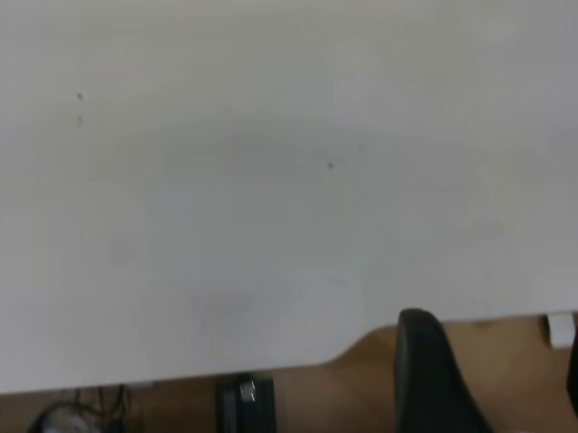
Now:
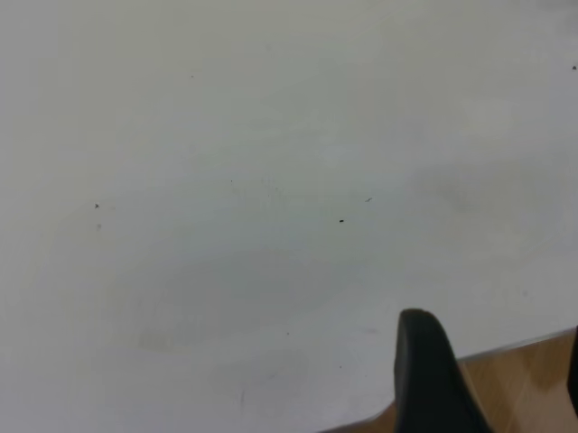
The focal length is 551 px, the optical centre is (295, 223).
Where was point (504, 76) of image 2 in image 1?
[527, 46]
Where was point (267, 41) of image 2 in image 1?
out of view
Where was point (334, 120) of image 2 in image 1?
[344, 57]
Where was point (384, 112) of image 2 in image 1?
[397, 59]
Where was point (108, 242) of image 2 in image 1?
[87, 142]
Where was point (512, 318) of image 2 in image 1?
[468, 296]
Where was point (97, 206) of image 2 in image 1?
[80, 96]
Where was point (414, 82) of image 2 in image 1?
[435, 32]
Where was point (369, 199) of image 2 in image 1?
[361, 152]
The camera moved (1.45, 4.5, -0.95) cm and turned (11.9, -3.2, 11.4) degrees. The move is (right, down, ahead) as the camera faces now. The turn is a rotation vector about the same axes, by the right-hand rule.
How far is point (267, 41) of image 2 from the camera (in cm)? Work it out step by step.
Same point in image 1: out of view, so can't triangulate
Depth by eye ≈ 55.9 cm
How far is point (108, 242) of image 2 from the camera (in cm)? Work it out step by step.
Same point in image 1: (87, 142)
Lens distortion: small
Without the rotation = (87, 142) rotated by (-11.9, 3.2, -11.4) degrees = (121, 296)
Shift in y = 296 - 242 = 54 px
Pixels from centre = 296 - 223 = 73 px
Depth = (focal length · move down - pixels from centre · move ahead) / shift = (551 · 4.5 - 73 · (-0.95)) / 54 = (2479.5 - (-69.35)) / 54 = 2548.85 / 54 = 47.2 cm
